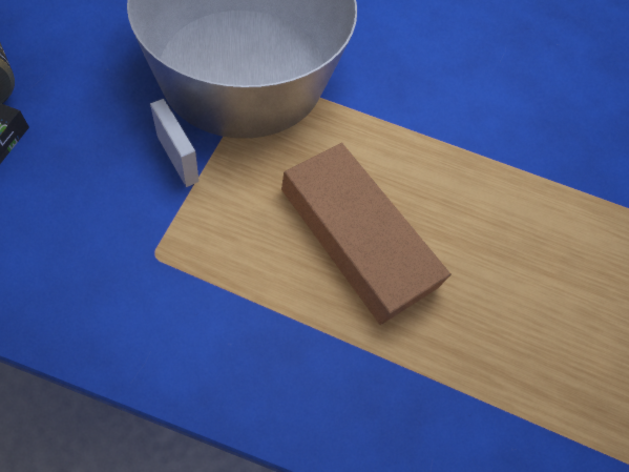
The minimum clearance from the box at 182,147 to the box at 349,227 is 6.7 cm.
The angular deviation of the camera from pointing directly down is 28 degrees.
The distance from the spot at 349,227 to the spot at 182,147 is 13.7 cm.
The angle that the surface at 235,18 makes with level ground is 0 degrees.
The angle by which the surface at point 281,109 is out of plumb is 11 degrees.
